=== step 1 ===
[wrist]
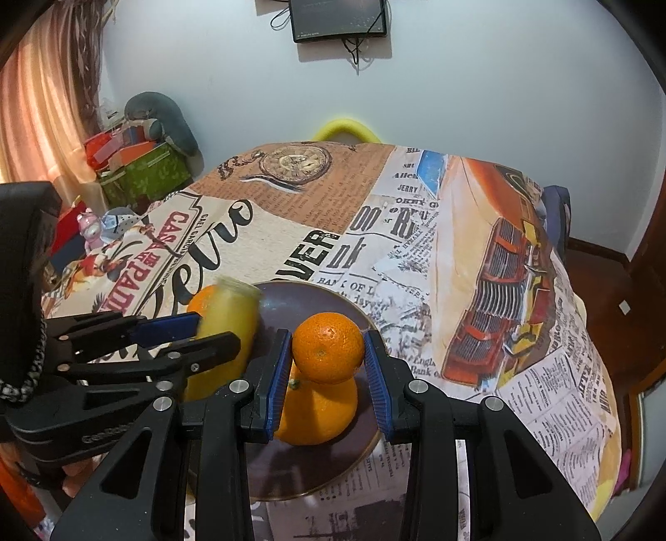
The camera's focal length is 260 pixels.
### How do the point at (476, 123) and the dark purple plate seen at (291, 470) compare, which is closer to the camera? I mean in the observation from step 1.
the dark purple plate seen at (291, 470)

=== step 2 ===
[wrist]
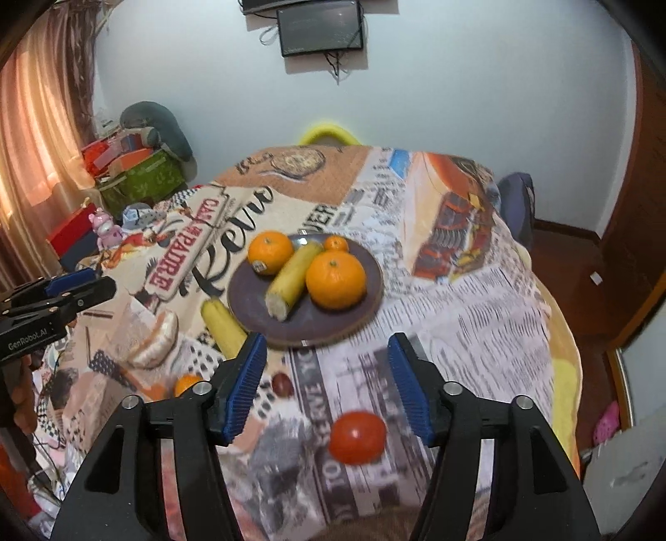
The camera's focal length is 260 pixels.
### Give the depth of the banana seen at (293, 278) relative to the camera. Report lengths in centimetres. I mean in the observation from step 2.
29.3 cm

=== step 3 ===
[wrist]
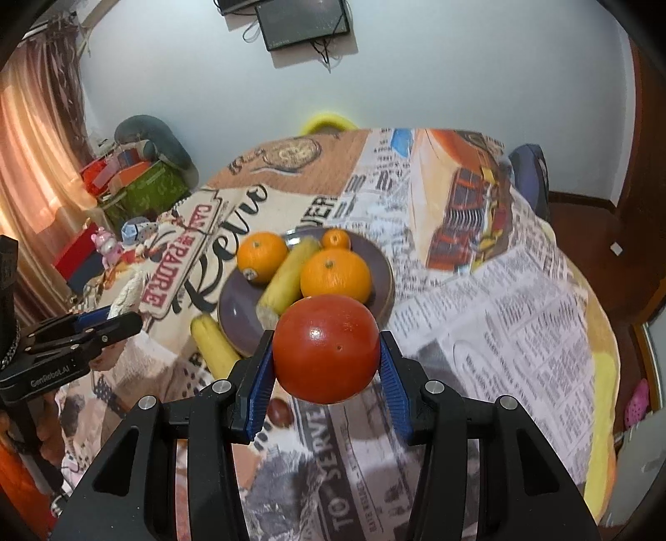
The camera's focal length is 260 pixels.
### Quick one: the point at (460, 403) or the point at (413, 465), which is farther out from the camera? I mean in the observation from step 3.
the point at (413, 465)

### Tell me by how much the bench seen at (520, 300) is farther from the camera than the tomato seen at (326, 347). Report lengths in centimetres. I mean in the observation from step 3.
11.1 cm

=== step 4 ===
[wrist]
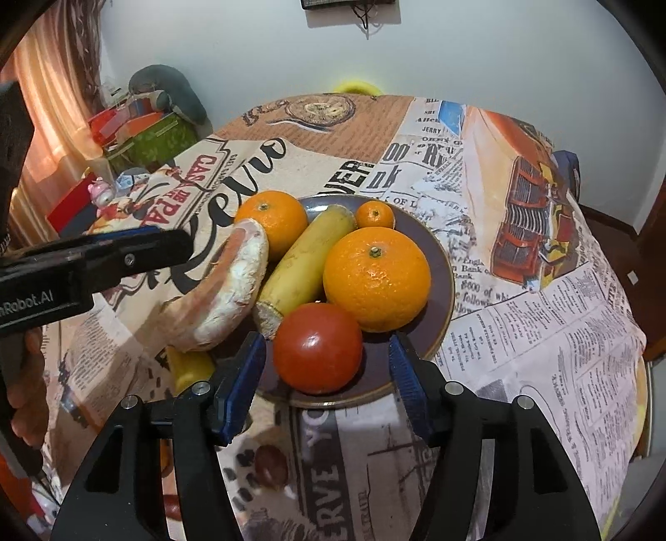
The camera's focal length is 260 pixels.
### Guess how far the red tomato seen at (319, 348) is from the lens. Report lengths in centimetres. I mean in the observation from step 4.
11.7 cm

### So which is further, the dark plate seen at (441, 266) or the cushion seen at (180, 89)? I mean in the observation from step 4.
the cushion

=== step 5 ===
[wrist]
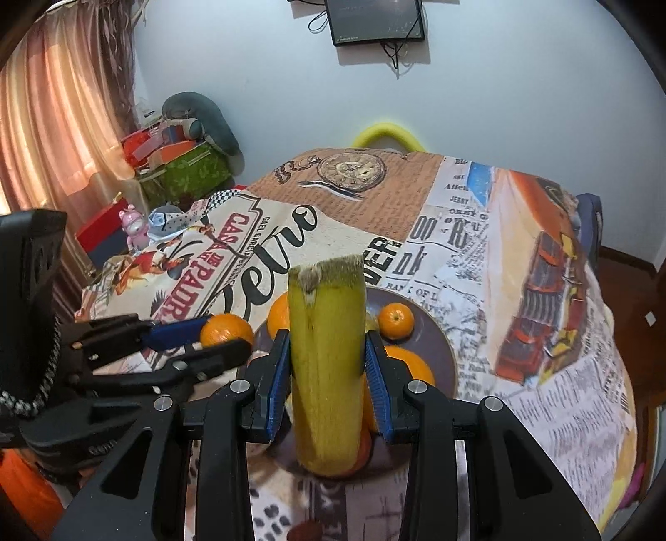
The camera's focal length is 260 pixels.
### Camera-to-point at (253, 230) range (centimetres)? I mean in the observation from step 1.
33.8 cm

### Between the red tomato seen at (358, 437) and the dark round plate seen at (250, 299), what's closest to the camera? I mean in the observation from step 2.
the red tomato

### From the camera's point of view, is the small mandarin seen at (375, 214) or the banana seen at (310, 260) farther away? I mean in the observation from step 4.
the small mandarin

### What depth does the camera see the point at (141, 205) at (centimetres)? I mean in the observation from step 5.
128.9 cm

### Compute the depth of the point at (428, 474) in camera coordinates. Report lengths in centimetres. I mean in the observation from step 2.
15.9 cm

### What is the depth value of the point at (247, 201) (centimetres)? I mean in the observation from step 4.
20.4 cm

